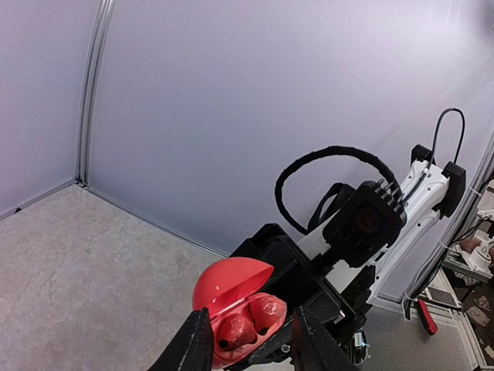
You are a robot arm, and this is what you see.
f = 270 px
Aiming the tool tip at the red charging case located at (227, 287) without moving forward requires 9 mm left and 6 mm up.
Looking down the gripper's axis, the fingertips are behind the red charging case located at (227, 287) by 12 mm.
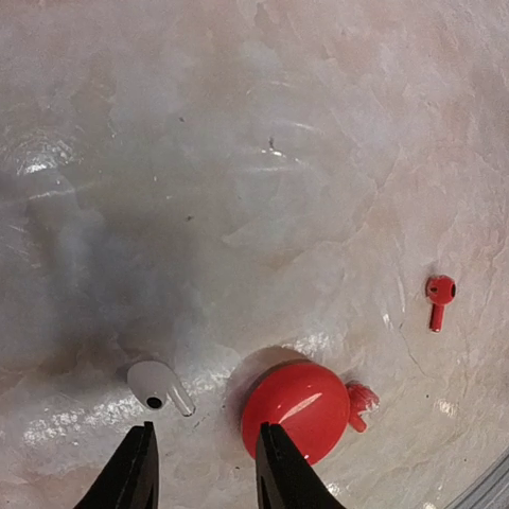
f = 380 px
Looking down the gripper's axis, the fingertips are behind the greyish-white earbud located at (154, 382) by 39 mm.
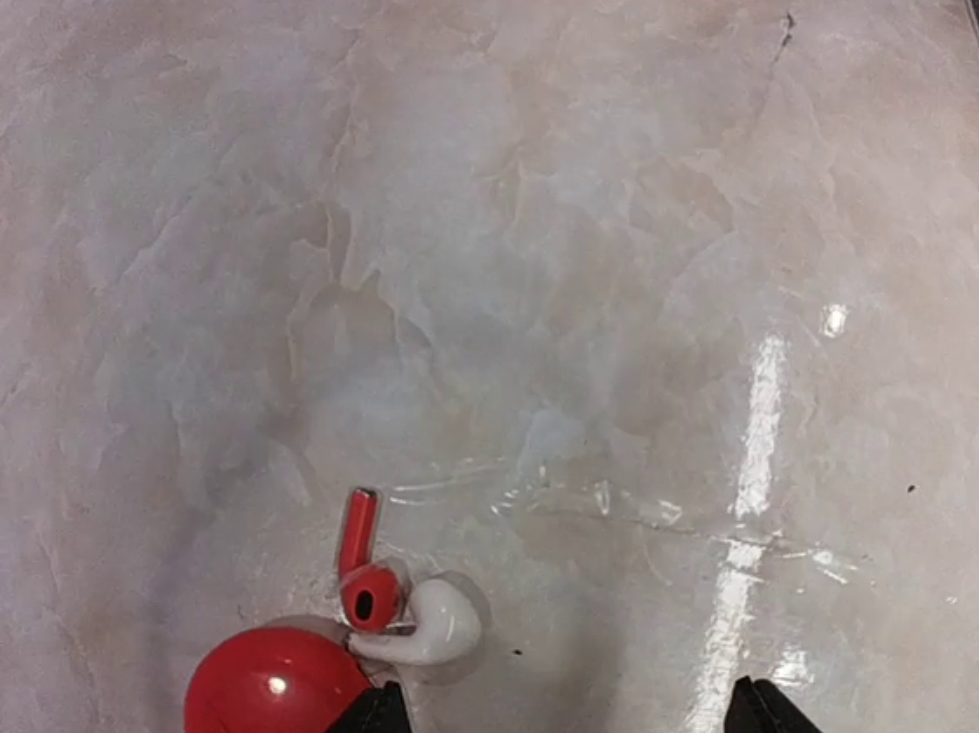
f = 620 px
Looking down the gripper's axis, the fingertips are behind the red earbud located at (370, 587) by 30 mm.
